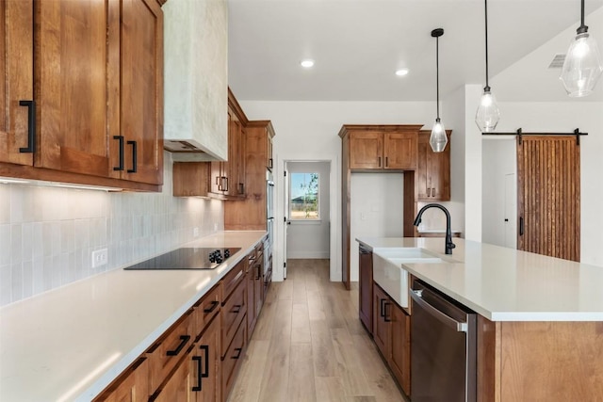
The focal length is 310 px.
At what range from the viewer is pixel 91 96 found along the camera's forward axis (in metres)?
1.11

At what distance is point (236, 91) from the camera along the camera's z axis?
4746 mm

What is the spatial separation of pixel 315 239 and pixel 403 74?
428 centimetres

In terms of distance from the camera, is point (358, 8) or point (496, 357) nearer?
point (496, 357)

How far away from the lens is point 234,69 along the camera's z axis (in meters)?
3.93

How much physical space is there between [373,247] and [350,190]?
2.43 m

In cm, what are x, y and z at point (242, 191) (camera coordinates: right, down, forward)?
(-78, -13, 413)

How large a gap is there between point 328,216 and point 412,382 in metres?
5.57

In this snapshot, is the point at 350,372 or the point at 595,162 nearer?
the point at 350,372

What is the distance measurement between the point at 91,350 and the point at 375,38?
3.39 metres

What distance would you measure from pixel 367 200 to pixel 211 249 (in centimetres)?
335

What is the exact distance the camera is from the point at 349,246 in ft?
15.5

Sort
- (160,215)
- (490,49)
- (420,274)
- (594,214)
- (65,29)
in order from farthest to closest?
1. (594,214)
2. (490,49)
3. (160,215)
4. (420,274)
5. (65,29)

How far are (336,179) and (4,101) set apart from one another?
4627mm

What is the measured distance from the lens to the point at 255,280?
3.13 m

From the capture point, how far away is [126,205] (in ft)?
6.37

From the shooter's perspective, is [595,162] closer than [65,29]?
No

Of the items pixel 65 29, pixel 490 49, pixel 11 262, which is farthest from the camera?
pixel 490 49

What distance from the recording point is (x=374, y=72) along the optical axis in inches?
158

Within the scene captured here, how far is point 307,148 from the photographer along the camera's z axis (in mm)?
5219

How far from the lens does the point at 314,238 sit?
7.38 m

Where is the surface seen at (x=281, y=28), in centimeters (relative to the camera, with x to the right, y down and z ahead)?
(-19, -165, 299)

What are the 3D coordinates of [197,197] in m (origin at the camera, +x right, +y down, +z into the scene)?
(-0.99, -0.04, 2.96)
